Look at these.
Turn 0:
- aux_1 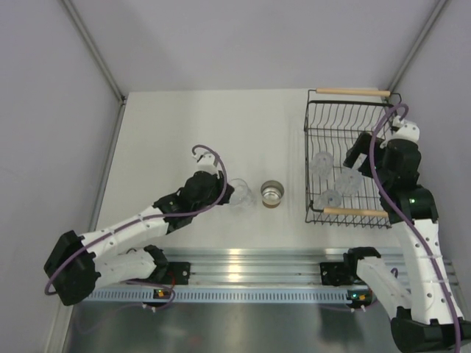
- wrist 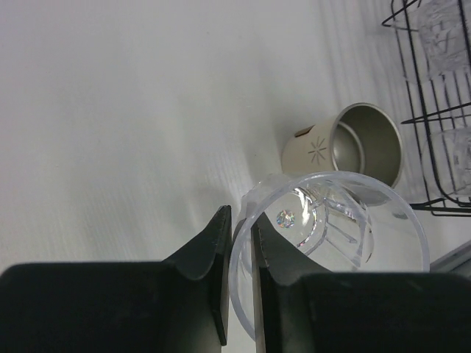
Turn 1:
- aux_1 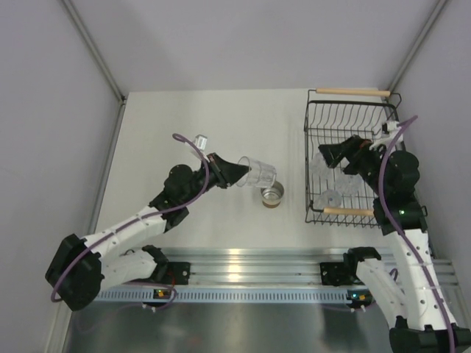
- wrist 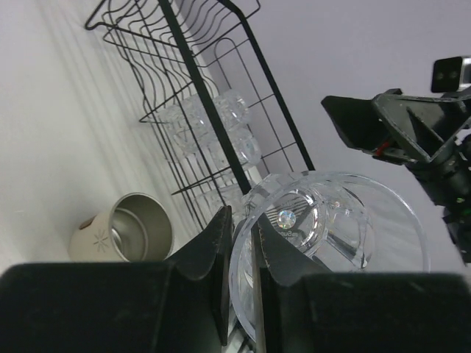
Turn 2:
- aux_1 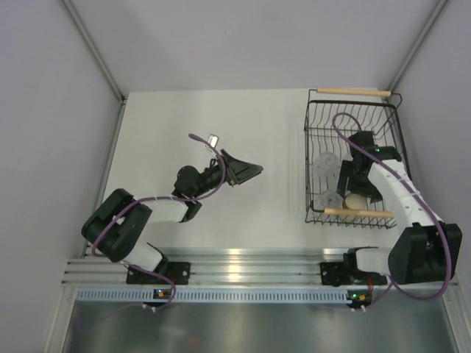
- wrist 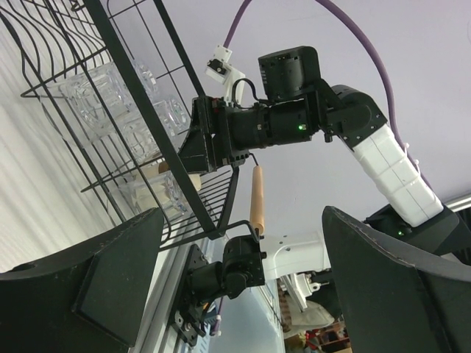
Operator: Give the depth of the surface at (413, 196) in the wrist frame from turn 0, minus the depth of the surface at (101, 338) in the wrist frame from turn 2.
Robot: 274 millimeters
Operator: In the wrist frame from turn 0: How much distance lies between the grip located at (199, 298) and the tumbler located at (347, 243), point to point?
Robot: 125 millimeters
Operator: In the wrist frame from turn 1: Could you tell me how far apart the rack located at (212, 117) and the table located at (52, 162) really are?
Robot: 186 millimeters
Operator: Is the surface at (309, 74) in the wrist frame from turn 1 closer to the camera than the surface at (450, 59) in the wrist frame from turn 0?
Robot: nope
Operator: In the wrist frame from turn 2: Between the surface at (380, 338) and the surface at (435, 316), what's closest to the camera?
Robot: the surface at (435, 316)
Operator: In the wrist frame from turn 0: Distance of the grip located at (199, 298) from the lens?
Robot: 51 millimeters
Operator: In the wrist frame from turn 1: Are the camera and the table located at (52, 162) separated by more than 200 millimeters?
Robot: yep
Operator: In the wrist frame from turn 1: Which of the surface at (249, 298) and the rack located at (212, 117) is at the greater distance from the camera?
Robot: the rack located at (212, 117)
